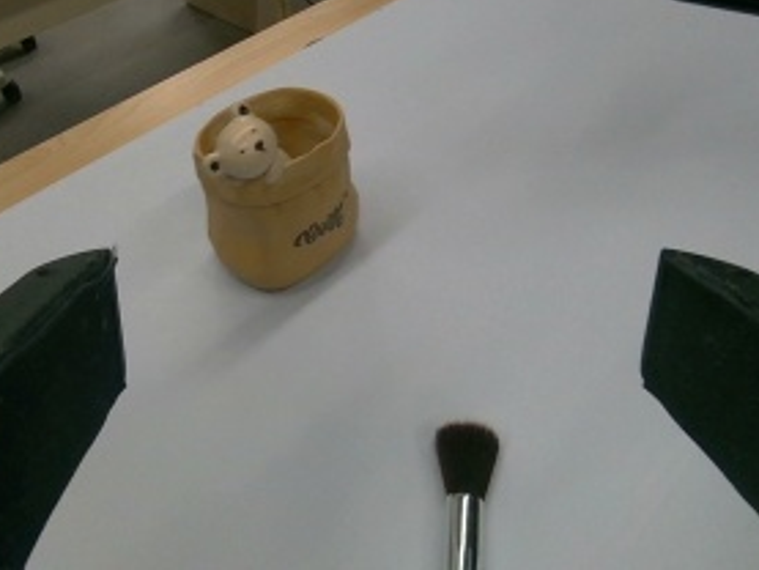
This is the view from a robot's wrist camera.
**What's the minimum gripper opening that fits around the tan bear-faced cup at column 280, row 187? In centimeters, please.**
Close to 7.3cm.

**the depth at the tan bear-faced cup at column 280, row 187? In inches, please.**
Roughly 10.9in from the viewpoint.

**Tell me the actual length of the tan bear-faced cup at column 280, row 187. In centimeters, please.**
Roughly 10.3cm.

